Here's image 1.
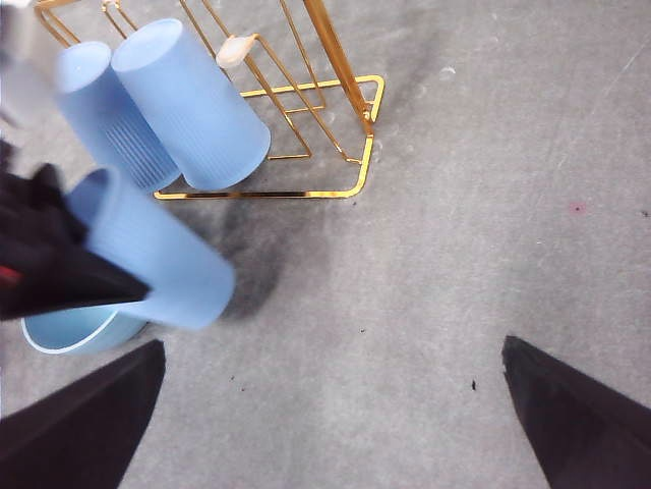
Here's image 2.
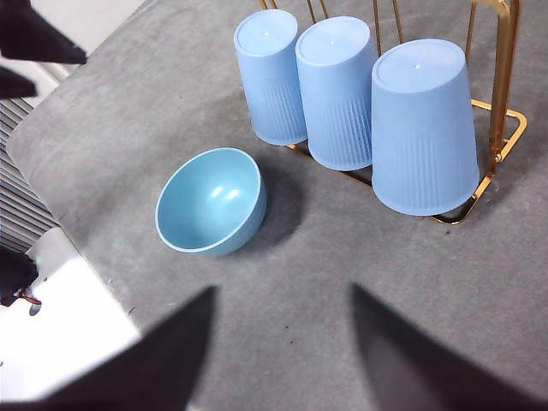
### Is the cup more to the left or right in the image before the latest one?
left

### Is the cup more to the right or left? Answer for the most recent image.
right

